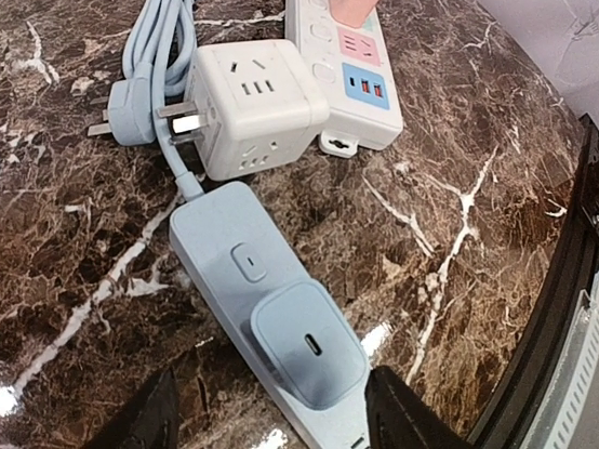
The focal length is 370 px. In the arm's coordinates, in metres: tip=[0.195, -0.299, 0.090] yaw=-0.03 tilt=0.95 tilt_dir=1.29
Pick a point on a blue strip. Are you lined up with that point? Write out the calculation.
Blue strip: at (230, 254)
Going straight down, the gripper lands at: (220, 380)
Offset right in the image ≈ -0.003 m
Offset up in the image ≈ 0.055 m
Image right, in the arm's axes = (cos(yaw), sin(yaw)) = (cos(-0.03), sin(-0.03)) = (1.000, -0.030)
Image up, in the arm's axes = (-sin(yaw), cos(yaw)) = (0.030, 1.000)
Move = offset right · image right + offset up · image up = -0.003 · (1.000, -0.030) + 0.055 · (0.030, 1.000) = (-0.001, 0.055) m
New position = tip + move = (0.195, -0.299) + (-0.001, 0.055) = (0.194, -0.244) m
Distance to move = √((-0.001)² + 0.055²) = 0.055 m
Lined up (within 0.02 m)? 0.055 ≥ 0.02, so no
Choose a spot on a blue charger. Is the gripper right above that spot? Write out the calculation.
Blue charger: at (306, 346)
Going straight down, the gripper lands at: (220, 380)
Offset right in the image ≈ 0.012 m
Offset up in the image ≈ 0.012 m
Image right, in the arm's axes = (cos(yaw), sin(yaw)) = (cos(-0.03), sin(-0.03)) = (1.000, -0.030)
Image up, in the arm's axes = (-sin(yaw), cos(yaw)) = (0.030, 1.000)
Move = offset right · image right + offset up · image up = 0.012 · (1.000, -0.030) + 0.012 · (0.030, 1.000) = (0.012, 0.012) m
New position = tip + move = (0.195, -0.299) + (0.012, 0.012) = (0.207, -0.287) m
Distance to move = √(0.012² + 0.012²) = 0.017 m
Lined up (within 0.02 m)? 0.017 < 0.02, so yes
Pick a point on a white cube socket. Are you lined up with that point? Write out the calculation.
White cube socket: at (256, 103)
Going straight down, the gripper lands at: (220, 380)
Offset right in the image ≈ -0.001 m
Offset up in the image ≈ 0.117 m
Image right, in the arm's axes = (cos(yaw), sin(yaw)) = (cos(-0.03), sin(-0.03)) = (1.000, -0.030)
Image up, in the arm's axes = (-sin(yaw), cos(yaw)) = (0.030, 1.000)
Move = offset right · image right + offset up · image up = -0.001 · (1.000, -0.030) + 0.117 · (0.030, 1.000) = (0.003, 0.117) m
New position = tip + move = (0.195, -0.299) + (0.003, 0.117) = (0.198, -0.182) m
Distance to move = √(0.003² + 0.117²) = 0.117 m
Lined up (within 0.02 m)? 0.117 ≥ 0.02, so no
